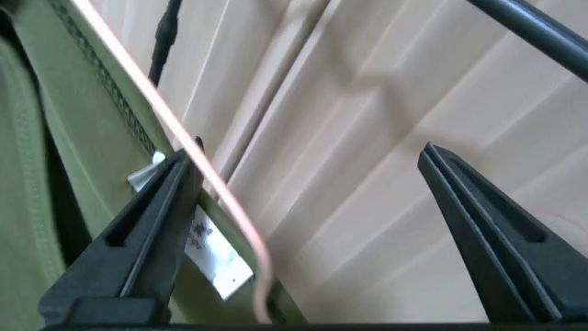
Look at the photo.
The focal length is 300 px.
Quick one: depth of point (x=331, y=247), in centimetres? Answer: about 79.6 cm
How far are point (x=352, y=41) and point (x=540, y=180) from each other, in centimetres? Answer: about 40.0 cm
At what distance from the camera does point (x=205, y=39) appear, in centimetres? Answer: about 76.6 cm
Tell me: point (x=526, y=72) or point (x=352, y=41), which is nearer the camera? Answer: point (x=526, y=72)
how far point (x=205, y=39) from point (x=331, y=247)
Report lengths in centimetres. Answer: about 63.9 cm
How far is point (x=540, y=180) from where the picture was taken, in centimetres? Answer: about 48.8 cm
